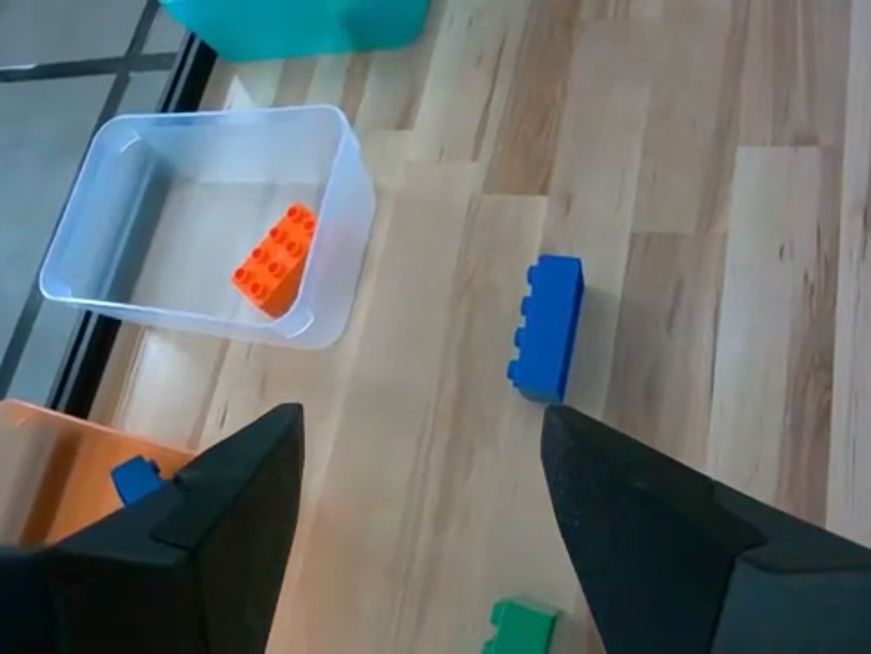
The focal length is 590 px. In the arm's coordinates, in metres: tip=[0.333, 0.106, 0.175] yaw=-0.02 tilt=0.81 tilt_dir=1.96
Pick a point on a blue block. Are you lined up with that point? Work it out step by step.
Blue block: pixel (548, 327)
Where the gripper would land if lowered straight down: (559, 514)
Gap right in the picture: about 0.007 m
Gap up in the picture: about 0.078 m
Picture right, in the arm's axes = (cos(yaw), sin(yaw)) = (cos(-0.02), sin(-0.02)) = (1.000, -0.020)
Picture up, in the arm's axes = (-sin(yaw), cos(yaw)) = (0.020, 1.000)
Move = gap right * picture right + gap up * picture up = 0.007 * (1.000, -0.020) + 0.078 * (0.020, 1.000) = (0.009, 0.078) m
New position = tip + move = (0.333, 0.106) + (0.009, 0.078) = (0.342, 0.184) m
Length of the move = sqrt(0.009^2 + 0.078^2) = 0.079 m
Lined up (within 0.02 m)? 0.079 >= 0.02, so no
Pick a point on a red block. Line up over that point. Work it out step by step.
Red block: pixel (276, 258)
Where the gripper would land if lowered straight down: (559, 514)
Gap right in the picture: about -0.143 m
Gap up in the picture: about 0.146 m
Picture right, in the arm's axes = (cos(yaw), sin(yaw)) = (cos(-0.02), sin(-0.02)) = (1.000, -0.020)
Picture up, in the arm's axes = (-sin(yaw), cos(yaw)) = (0.020, 1.000)
Move = gap right * picture right + gap up * picture up = -0.143 * (1.000, -0.020) + 0.146 * (0.020, 1.000) = (-0.140, 0.149) m
New position = tip + move = (0.333, 0.106) + (-0.140, 0.149) = (0.193, 0.255) m
Length of the move = sqrt((-0.140)^2 + 0.149^2) = 0.204 m
Lined up to begin with (within 0.02 m)? 0.204 >= 0.02, so no
